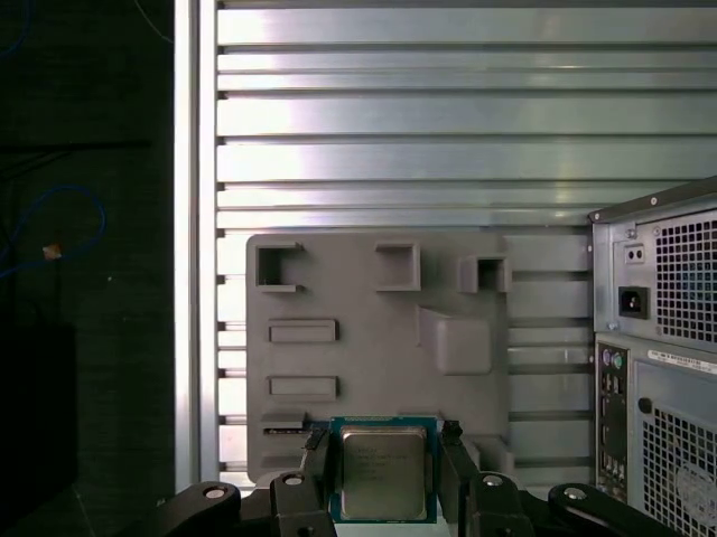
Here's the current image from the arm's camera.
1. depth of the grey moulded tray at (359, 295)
The depth is 37.2 centimeters.
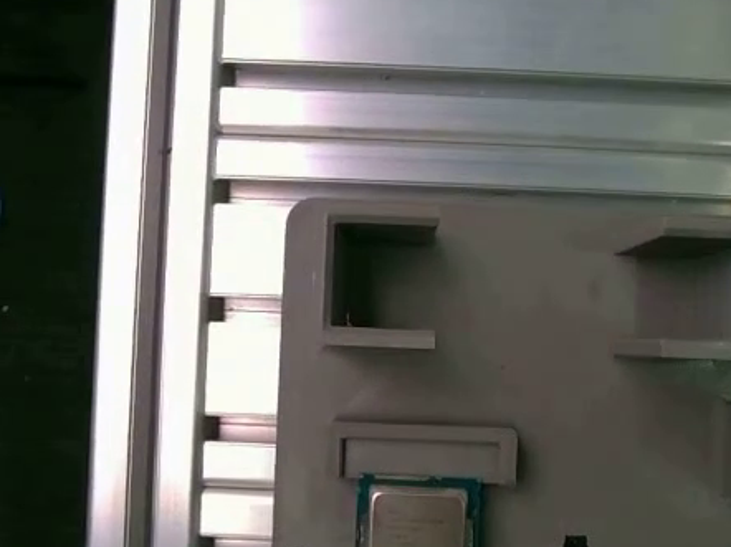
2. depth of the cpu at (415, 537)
The depth is 19.3 centimeters.
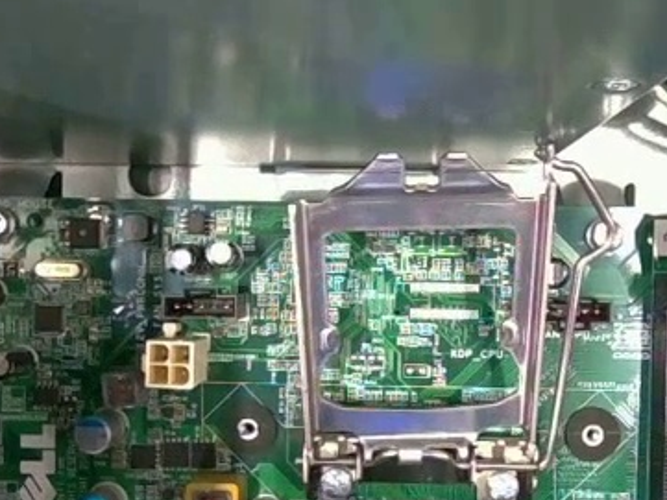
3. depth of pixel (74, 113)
The depth is 11.7 centimeters.
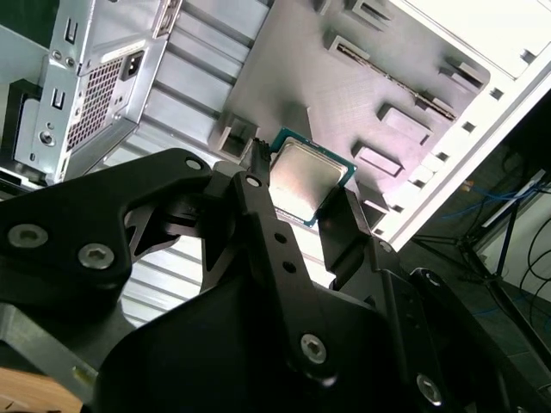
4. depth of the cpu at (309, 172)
The depth is 15.0 centimeters.
